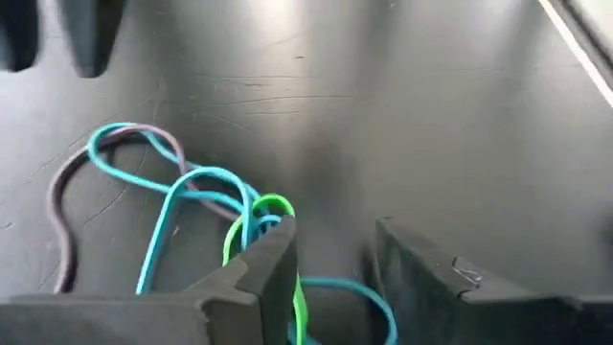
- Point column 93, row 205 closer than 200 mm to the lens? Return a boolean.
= True
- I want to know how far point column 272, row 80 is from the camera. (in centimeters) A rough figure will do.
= 16
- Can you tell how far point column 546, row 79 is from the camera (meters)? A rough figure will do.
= 0.17
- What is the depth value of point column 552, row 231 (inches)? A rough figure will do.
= 5
